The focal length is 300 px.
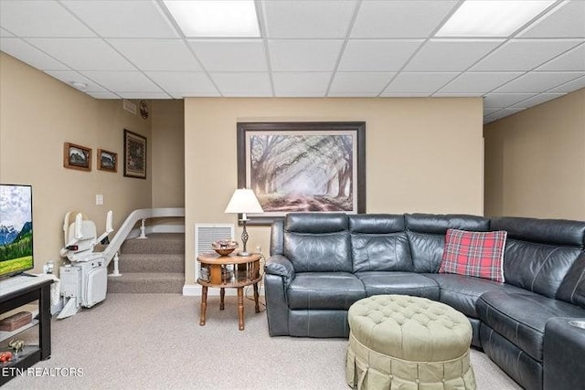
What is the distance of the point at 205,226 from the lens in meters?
3.76

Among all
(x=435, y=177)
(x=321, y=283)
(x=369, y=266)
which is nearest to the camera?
(x=321, y=283)

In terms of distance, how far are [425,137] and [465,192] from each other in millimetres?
876

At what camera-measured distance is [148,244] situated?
170 inches

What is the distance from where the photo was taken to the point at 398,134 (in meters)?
3.84

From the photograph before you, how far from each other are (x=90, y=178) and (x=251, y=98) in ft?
7.39

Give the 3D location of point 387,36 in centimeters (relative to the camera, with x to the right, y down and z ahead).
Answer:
(74, -125, 232)

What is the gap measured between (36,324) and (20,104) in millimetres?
1968

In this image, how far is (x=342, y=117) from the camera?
383cm

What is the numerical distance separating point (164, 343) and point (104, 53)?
255 centimetres

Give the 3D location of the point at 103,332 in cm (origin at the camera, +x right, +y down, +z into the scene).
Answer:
(-172, 125, 269)

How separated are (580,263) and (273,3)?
2920 mm

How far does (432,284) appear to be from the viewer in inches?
103

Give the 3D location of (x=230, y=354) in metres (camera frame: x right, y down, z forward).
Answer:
(-0.48, 1.24, 2.30)

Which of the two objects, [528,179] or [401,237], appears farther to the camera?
[528,179]

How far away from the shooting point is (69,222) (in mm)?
3275

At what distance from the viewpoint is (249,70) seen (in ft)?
9.66

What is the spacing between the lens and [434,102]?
3.82m

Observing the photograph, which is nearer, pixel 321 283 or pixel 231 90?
pixel 321 283

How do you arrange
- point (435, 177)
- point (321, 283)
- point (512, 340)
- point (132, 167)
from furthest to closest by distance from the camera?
point (132, 167) > point (435, 177) > point (321, 283) > point (512, 340)

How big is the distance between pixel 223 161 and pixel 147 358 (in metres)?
2.30

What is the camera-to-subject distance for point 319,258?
309 cm
